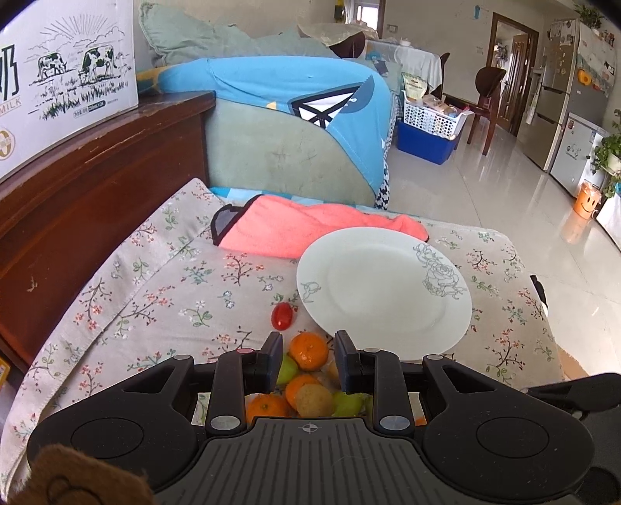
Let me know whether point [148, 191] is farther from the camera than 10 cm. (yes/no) Yes.
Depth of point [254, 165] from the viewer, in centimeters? 48.5 cm.
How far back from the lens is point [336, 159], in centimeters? 44.4 cm.
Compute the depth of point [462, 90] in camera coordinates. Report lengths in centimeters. 242.4 cm.
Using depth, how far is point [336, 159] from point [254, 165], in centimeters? 14.8 cm.
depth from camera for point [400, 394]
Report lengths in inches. 2.9 in.
